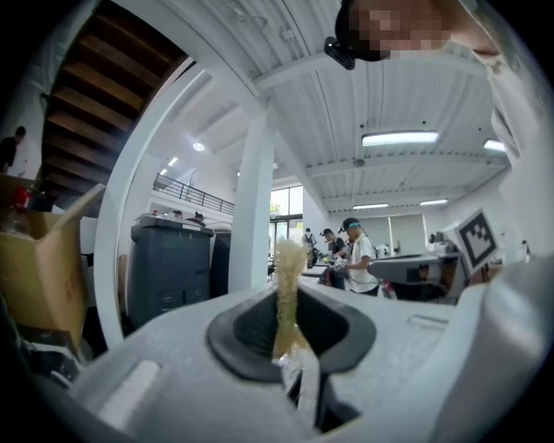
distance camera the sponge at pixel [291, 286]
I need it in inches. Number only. 3.7
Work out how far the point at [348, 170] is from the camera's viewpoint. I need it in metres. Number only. 2.412
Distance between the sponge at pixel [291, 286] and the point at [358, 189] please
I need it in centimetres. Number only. 438.5
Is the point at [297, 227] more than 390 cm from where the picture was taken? Yes
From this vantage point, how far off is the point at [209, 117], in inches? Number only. 145.0
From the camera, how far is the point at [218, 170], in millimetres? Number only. 6264
